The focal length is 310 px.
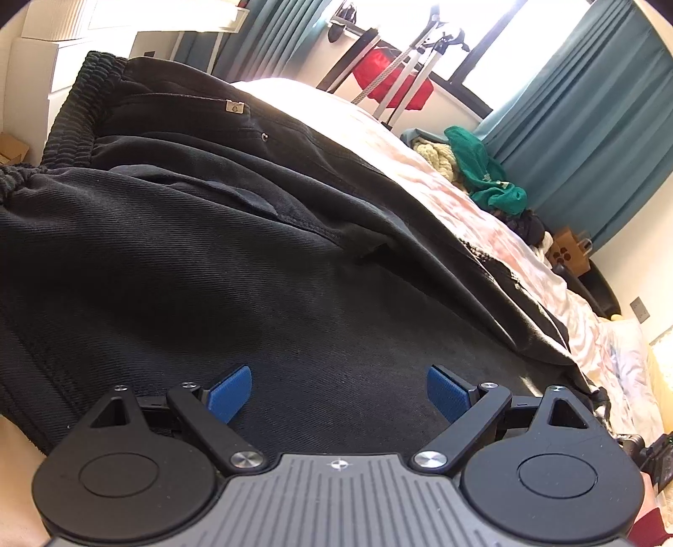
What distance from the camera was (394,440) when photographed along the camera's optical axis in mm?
199

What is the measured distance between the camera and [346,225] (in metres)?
0.275

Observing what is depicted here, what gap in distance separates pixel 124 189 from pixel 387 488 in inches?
6.83

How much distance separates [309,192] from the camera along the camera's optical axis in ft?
0.878

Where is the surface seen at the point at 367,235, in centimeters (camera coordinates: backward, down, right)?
(-28.0, -5.2, 2.6)

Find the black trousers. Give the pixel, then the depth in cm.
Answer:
(236, 261), 17.7 cm

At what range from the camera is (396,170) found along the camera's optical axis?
0.575m

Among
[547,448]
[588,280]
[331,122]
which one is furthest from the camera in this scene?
[588,280]

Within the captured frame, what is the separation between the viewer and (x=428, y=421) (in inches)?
8.78

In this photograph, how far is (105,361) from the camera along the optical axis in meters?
0.118

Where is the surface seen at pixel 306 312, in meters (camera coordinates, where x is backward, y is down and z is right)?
(-0.214, 0.013, -0.022)

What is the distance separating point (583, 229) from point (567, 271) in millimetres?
881

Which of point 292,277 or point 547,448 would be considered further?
point 292,277

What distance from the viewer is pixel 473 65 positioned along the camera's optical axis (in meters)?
1.384

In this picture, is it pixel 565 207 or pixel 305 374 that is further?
pixel 565 207

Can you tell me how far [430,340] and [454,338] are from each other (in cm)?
4.1

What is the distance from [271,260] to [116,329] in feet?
0.346

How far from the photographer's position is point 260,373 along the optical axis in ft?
0.589
